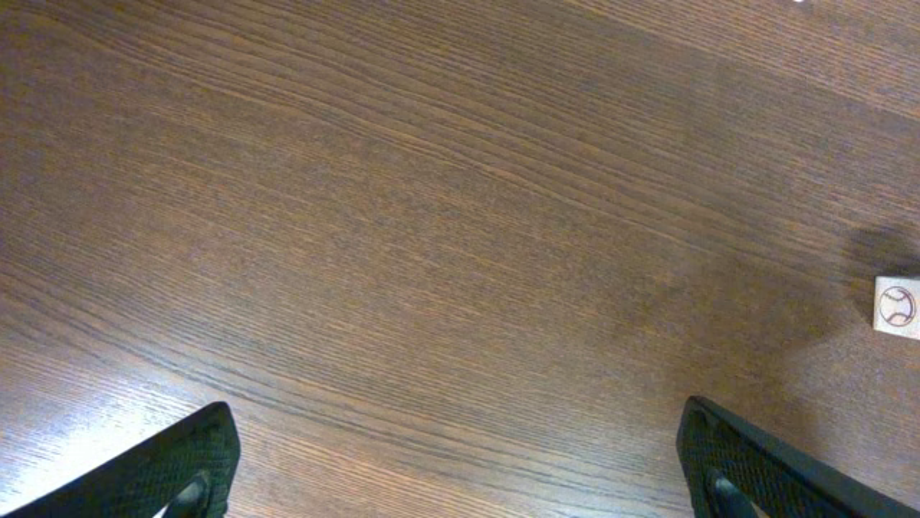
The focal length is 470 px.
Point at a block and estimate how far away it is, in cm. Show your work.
Location: (896, 321)
Opposite edges: (896, 335), (898, 279)
Apparent size = √((898 - 896)² + (335 - 279)²) = 56 px
Real size ≈ 3.0 cm
Depth = focal length × real size / apparent size = 470 × 3.0 / 56 = 25.2 cm
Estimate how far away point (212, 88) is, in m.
0.263
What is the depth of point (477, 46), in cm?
26.1
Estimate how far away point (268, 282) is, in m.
0.266
